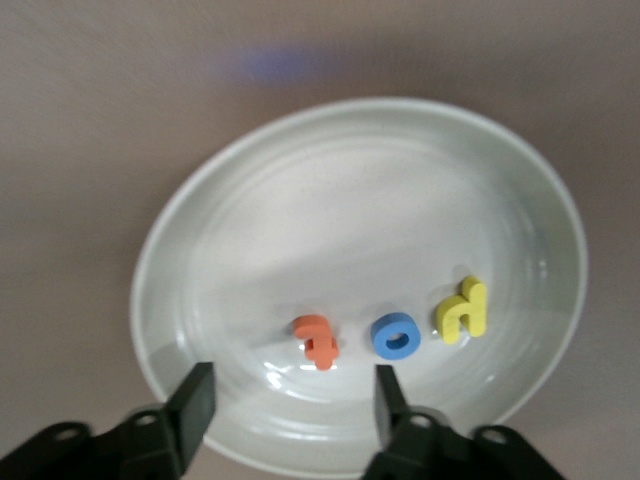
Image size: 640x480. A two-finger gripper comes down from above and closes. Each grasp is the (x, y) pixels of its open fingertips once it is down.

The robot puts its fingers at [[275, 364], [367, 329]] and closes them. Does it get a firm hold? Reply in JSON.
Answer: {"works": true}

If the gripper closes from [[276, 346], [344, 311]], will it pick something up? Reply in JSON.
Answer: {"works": false, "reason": "slips"}

